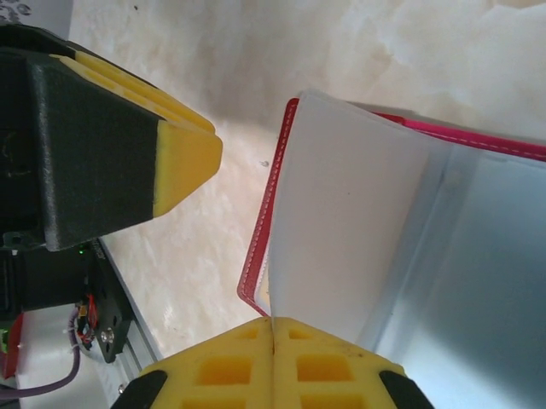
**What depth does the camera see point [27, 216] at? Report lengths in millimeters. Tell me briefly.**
From the lens, point [27, 216] is about 113 millimeters away.

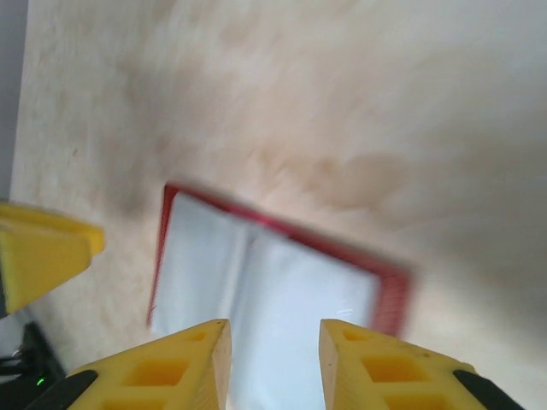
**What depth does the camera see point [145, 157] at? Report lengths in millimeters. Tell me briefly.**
From the lens, point [145, 157] is about 247 millimeters away.

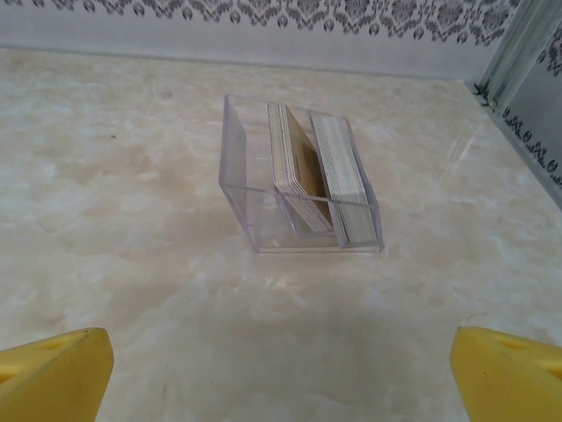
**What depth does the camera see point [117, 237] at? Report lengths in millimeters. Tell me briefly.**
From the lens, point [117, 237] is about 243 millimeters away.

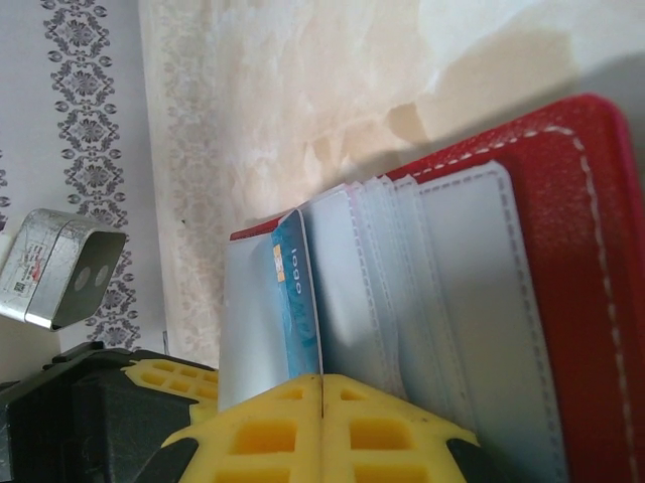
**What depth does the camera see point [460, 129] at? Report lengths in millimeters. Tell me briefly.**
From the lens, point [460, 129] is about 70 millimeters away.

